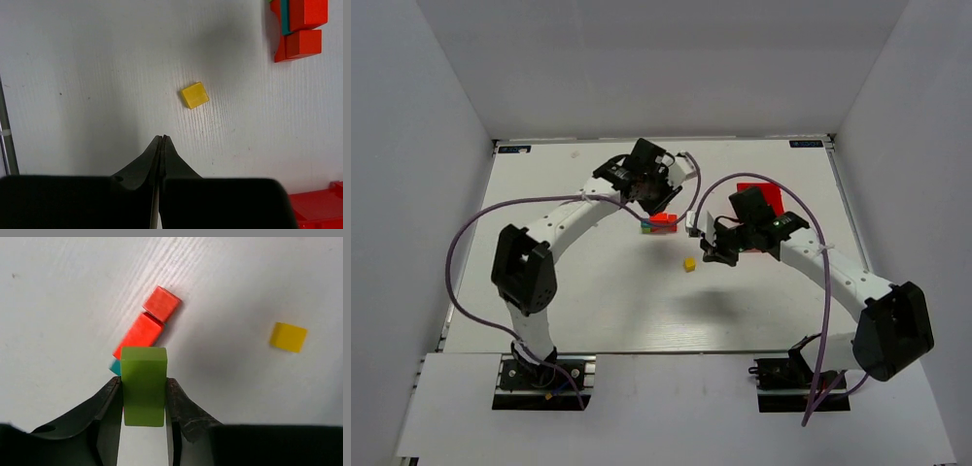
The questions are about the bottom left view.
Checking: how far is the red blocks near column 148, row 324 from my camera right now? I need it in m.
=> The depth is 0.229 meters.
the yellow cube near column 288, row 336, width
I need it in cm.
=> Probably around 3.1 centimeters.
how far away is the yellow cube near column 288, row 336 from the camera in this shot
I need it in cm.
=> 24.6 centimeters from the camera.
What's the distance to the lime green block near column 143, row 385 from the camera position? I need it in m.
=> That's 0.142 meters.
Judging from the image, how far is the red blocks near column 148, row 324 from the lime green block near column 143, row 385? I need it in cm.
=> Straight line: 9.8 centimeters.
